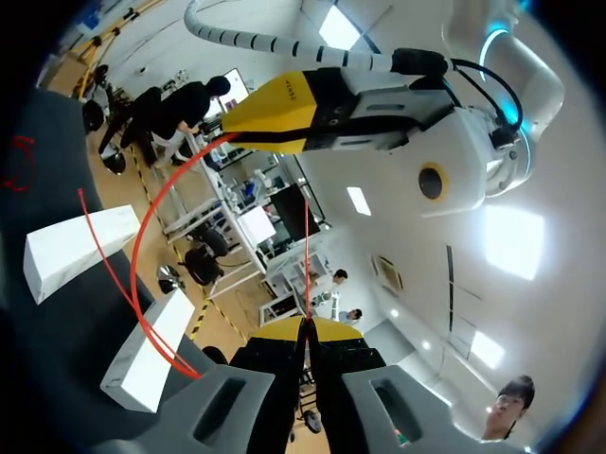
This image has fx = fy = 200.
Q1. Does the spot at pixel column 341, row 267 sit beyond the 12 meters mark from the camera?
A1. No

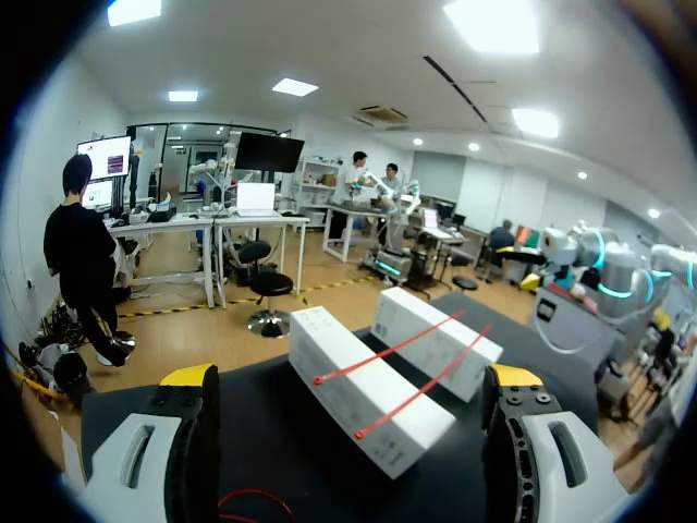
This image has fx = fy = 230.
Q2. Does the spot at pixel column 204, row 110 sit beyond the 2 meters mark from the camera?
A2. Yes

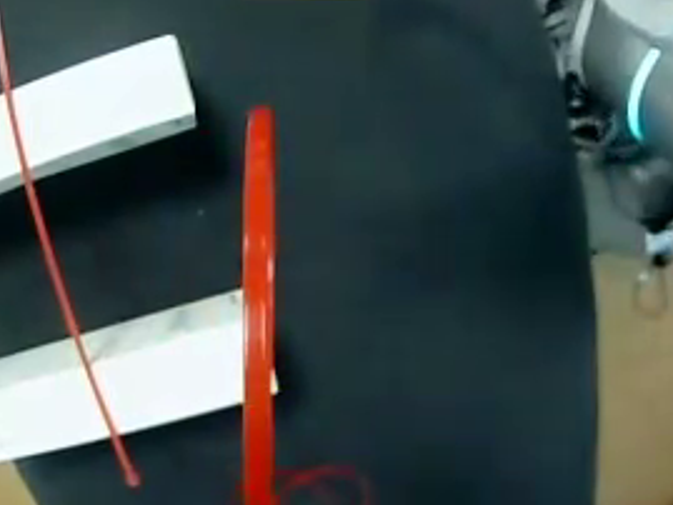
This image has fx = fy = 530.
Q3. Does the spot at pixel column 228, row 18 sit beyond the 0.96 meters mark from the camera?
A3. No

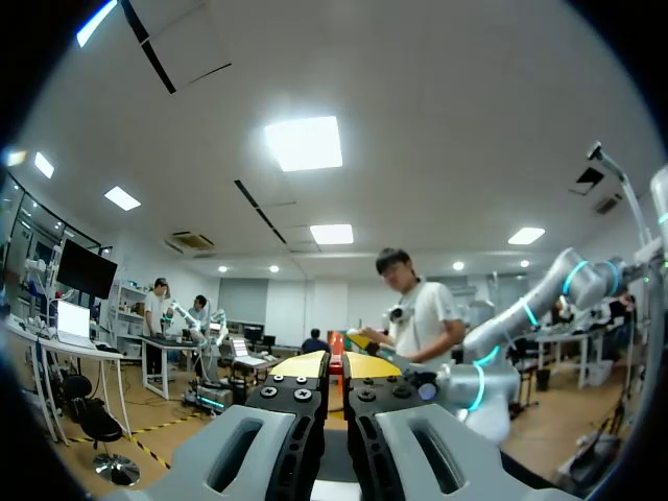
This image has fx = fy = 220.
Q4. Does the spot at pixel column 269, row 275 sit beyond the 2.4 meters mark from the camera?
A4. Yes

